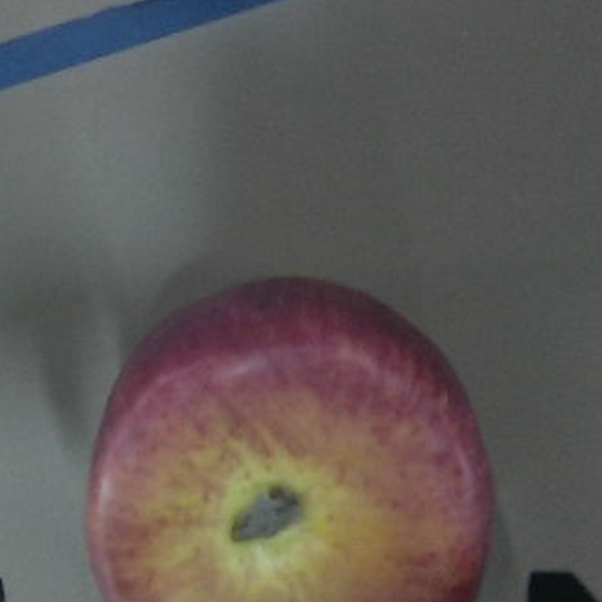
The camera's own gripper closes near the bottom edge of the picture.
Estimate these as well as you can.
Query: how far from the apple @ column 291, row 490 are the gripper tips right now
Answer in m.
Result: It's 0.022 m.
